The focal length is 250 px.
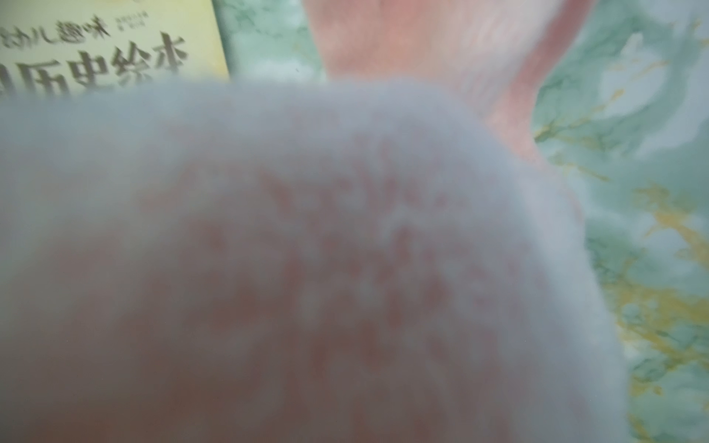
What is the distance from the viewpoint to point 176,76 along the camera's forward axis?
14.4 centimetres

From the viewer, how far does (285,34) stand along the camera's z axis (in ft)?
0.45

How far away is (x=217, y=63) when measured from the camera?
0.14 m

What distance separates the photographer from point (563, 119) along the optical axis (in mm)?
115

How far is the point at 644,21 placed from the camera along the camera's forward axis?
111mm

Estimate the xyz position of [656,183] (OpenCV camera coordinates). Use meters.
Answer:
(0.130, -0.014, 0.110)

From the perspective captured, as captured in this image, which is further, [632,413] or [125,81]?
[125,81]

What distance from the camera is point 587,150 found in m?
0.11

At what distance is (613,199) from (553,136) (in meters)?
0.04

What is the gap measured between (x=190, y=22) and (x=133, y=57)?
4.1 cm

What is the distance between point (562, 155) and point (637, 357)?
0.300 feet

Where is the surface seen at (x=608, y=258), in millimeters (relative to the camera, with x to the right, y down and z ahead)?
(111, 18, 113)

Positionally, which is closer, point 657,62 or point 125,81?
point 657,62

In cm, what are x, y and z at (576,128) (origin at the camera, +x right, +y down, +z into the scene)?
(9.8, -3.9, 11.5)

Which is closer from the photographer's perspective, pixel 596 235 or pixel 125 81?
pixel 596 235

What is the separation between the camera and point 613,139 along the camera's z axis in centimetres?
11.3

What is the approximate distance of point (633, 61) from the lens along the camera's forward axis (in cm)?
11.1

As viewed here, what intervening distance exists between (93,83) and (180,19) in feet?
0.22

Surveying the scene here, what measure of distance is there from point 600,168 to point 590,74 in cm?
4.1

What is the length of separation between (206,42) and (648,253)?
245 millimetres

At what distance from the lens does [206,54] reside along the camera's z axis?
0.467 ft
